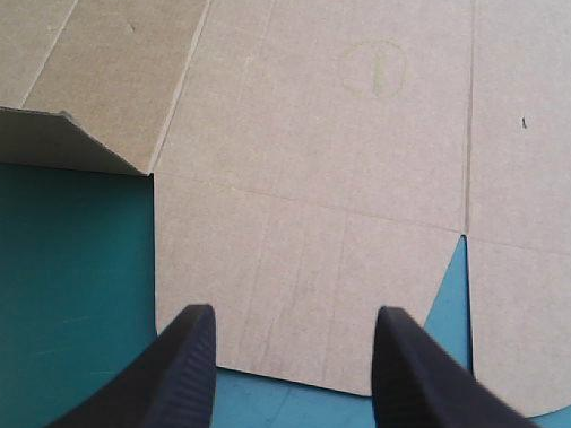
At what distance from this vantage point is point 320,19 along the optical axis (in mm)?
401

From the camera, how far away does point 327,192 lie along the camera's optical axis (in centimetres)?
33.2

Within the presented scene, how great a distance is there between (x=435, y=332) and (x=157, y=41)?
0.874ft

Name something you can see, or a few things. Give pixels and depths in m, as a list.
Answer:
- side wall (41, 140): 0.285 m

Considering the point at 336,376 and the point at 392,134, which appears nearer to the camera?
the point at 336,376

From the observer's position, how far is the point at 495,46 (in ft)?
1.28

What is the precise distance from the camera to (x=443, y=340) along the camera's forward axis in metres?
0.29

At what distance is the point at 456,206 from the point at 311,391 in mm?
137

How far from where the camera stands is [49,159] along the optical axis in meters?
0.32

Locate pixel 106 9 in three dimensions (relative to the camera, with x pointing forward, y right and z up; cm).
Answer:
(40.6, -13.0, 14.9)

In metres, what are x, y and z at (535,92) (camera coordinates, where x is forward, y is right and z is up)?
(0.371, 0.166, 0.081)

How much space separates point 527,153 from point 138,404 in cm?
32.5

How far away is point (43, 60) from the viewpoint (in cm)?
38.3

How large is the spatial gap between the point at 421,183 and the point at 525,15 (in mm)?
171

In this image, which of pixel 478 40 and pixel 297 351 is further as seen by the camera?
pixel 478 40

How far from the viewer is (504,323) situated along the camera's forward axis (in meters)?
0.30

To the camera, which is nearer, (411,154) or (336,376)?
(336,376)

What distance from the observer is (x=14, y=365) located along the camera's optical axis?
287 mm
